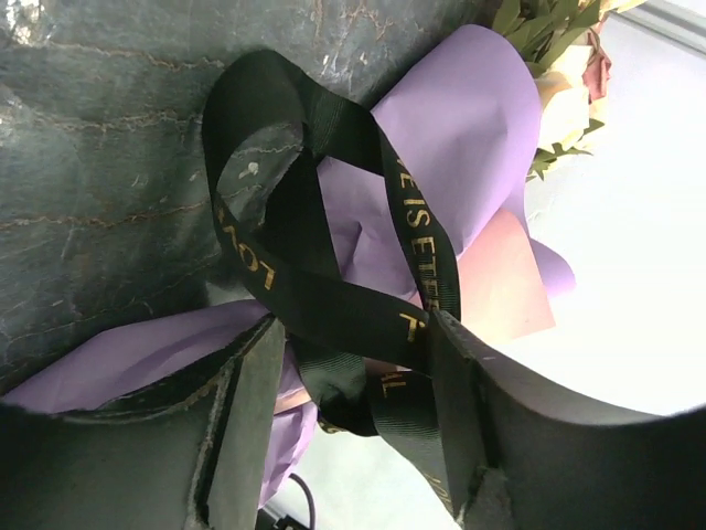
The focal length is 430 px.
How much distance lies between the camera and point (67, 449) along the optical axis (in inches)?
1.76

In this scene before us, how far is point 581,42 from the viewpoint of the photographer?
10.55 inches

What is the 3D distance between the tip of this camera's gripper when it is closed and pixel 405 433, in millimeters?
53

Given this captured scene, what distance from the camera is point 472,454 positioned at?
0.303 feet

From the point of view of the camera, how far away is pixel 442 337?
0.124 meters

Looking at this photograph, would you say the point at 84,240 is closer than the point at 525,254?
Yes

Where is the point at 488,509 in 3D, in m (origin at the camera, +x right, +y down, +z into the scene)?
(0.025, 0.047, 0.083)

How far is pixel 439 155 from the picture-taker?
21.1 centimetres

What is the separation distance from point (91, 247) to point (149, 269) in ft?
0.097

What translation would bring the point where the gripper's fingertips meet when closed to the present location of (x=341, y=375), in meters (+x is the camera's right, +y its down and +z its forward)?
(-0.005, 0.024, 0.018)

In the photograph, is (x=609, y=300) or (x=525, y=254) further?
(x=609, y=300)

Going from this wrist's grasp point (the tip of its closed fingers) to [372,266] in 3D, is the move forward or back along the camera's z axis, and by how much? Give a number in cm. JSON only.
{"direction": "forward", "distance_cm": 3.6}

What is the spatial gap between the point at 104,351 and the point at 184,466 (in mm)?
78

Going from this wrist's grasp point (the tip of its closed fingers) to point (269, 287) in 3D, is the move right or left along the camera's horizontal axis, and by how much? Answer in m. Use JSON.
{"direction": "left", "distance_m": 0.025}

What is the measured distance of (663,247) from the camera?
0.604m

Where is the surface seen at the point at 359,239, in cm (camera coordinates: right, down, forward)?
(0.0, -1.2, 19.1)

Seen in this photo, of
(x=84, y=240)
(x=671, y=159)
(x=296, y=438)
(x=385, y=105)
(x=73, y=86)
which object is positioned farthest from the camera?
(x=671, y=159)

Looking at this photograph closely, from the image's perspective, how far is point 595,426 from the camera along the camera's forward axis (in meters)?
0.045

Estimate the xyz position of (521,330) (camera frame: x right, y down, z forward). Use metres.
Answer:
(0.081, 0.032, 0.214)

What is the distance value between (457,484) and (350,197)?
131mm

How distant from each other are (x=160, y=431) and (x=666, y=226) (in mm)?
714

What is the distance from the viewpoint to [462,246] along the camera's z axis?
0.637 feet

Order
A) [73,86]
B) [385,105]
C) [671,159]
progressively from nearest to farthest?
[73,86], [385,105], [671,159]

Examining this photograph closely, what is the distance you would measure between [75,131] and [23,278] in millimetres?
40

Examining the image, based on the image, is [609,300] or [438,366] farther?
[609,300]

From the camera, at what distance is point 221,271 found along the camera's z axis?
0.633 ft

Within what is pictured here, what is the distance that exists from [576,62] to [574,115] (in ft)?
0.183
